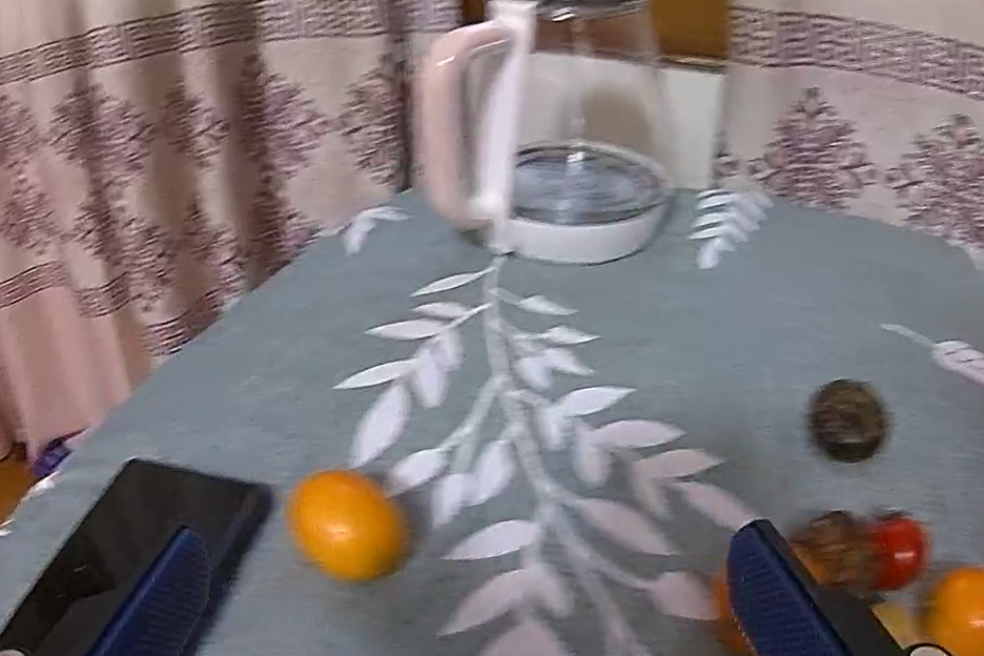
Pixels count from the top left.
(1) Give me the width of the loose orange, please.
A. 9.1 centimeters B. 4.7 centimeters
Solution: B. 4.7 centimeters
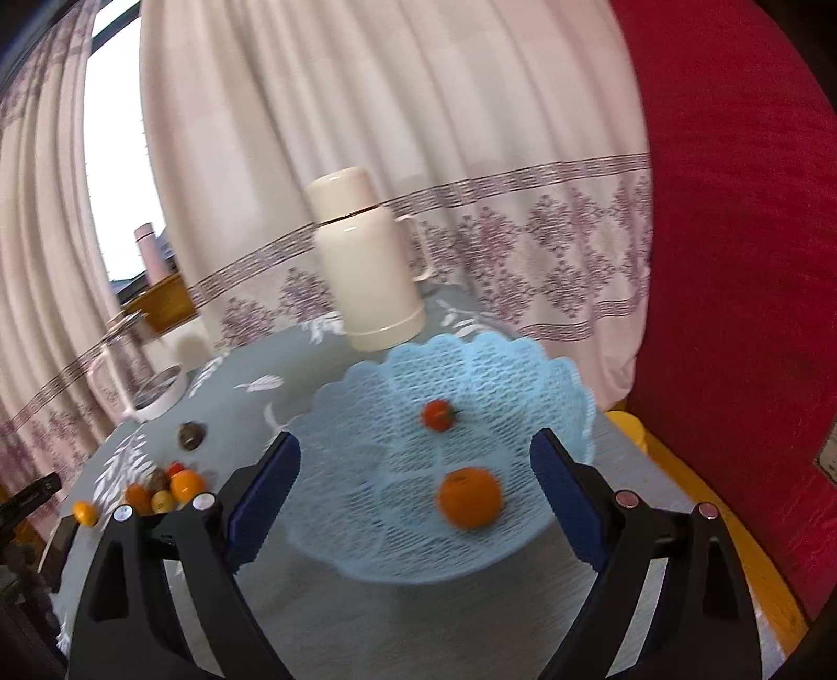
(2) Give me the width of the tomato, please.
Solution: 2.8 centimeters
